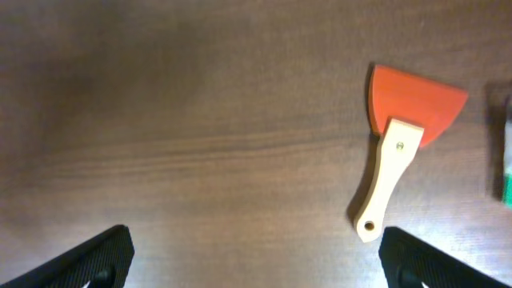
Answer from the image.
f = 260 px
Quick one: is the wooden handle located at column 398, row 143 leftward of the tool tip? Yes or no?
Answer: No
How far must you still advance to be level with the wooden handle?
Answer: Roughly 17.2 cm.
